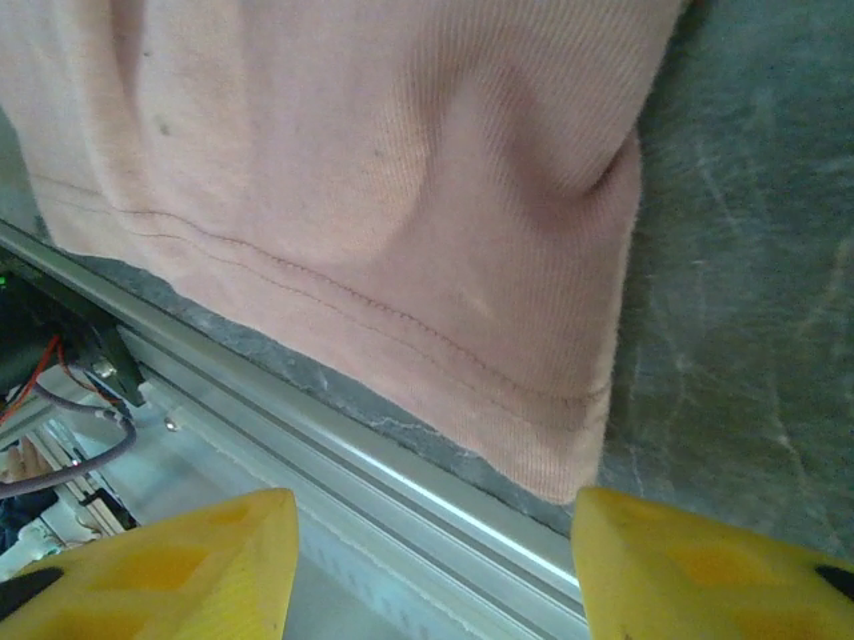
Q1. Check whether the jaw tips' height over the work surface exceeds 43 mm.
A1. No.

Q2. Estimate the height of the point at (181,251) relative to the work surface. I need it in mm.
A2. 17

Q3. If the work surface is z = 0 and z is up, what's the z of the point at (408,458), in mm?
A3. 0

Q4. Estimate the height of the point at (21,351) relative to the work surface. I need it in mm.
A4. 34

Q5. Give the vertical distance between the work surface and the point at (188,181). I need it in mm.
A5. 15

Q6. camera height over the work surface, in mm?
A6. 71

